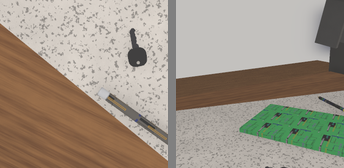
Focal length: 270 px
distance from camera to the pen near column 138, row 118: 323 mm.
the pen near column 138, row 118 → the key near column 136, row 52 length: 79 mm.
distance from camera to point column 27, row 120: 356 mm.
the key near column 136, row 52 depth: 322 mm.
